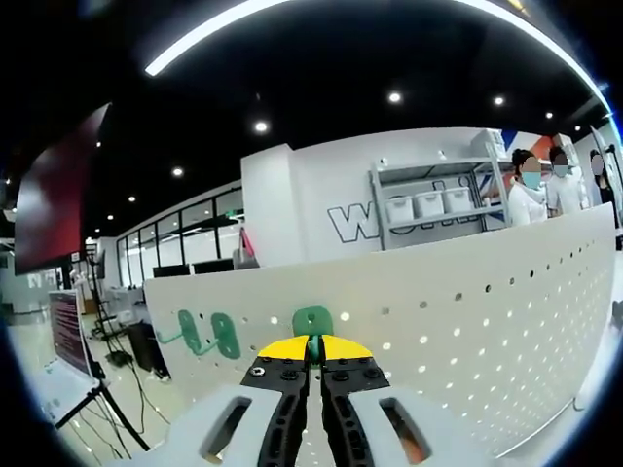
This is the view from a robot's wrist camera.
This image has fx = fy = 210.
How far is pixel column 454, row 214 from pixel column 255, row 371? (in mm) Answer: Around 2167 mm, point to point.
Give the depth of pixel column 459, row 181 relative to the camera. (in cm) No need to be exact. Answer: Around 218 cm.
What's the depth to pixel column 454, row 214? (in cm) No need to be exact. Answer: Pixel column 454, row 214 sits about 169 cm away.
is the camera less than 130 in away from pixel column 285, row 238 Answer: yes
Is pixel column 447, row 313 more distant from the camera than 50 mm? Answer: yes
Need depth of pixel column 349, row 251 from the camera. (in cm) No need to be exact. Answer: 253 cm from the camera.
